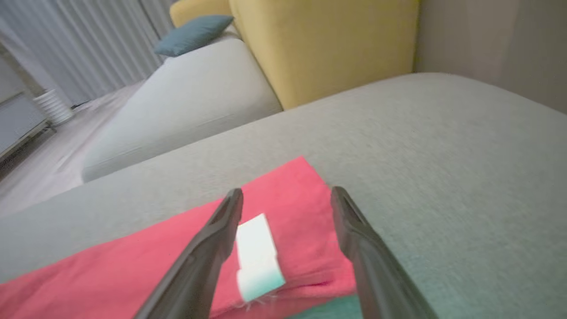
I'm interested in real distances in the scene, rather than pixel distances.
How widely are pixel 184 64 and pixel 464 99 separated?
110.5 cm

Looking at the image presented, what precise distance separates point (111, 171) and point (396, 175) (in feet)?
2.028

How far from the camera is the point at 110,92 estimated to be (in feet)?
10.557

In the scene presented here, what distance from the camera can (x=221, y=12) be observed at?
2.218 meters

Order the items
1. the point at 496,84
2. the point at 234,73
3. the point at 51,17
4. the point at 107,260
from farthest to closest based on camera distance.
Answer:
the point at 51,17, the point at 234,73, the point at 496,84, the point at 107,260

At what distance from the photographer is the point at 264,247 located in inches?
5.67

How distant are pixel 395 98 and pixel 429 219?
8.33 inches

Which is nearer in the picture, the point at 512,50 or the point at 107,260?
the point at 107,260

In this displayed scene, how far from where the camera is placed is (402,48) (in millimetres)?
450

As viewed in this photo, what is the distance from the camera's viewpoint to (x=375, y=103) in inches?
12.27

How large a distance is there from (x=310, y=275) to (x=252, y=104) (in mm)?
482

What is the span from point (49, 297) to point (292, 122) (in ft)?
1.007

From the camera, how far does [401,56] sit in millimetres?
460

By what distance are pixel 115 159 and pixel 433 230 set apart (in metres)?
0.642

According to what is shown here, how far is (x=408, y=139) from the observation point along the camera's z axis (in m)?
0.232

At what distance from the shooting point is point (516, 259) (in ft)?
0.432

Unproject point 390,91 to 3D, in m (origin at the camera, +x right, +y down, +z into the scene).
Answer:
(0.166, -0.133, 0.336)

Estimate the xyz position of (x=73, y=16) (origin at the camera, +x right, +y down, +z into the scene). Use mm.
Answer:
(-2672, -2058, 2591)

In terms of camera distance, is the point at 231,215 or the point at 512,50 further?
the point at 512,50

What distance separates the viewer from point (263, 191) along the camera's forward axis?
18.8 cm

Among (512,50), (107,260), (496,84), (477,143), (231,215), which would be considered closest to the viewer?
(231,215)

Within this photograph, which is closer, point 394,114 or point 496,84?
point 394,114

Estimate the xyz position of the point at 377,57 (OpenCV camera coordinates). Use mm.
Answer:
(195, -249, 449)
